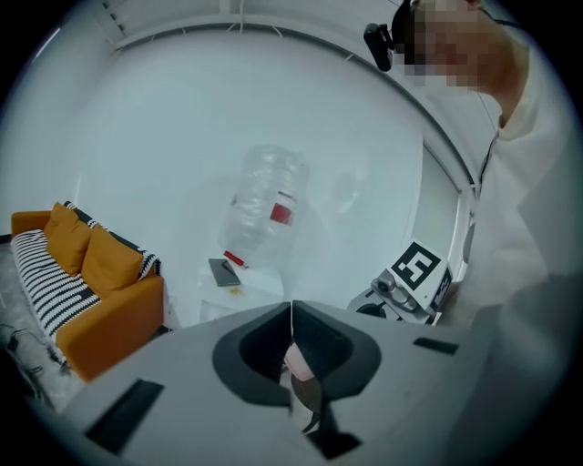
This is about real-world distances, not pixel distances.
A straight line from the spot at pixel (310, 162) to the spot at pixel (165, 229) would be 92 cm long.
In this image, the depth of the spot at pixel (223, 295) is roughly 41 cm.
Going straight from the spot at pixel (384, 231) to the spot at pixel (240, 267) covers 94 cm.
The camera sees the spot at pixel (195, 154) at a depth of 62 cm.
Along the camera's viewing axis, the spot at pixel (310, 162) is 73 cm out.
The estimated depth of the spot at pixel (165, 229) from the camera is 63 cm.
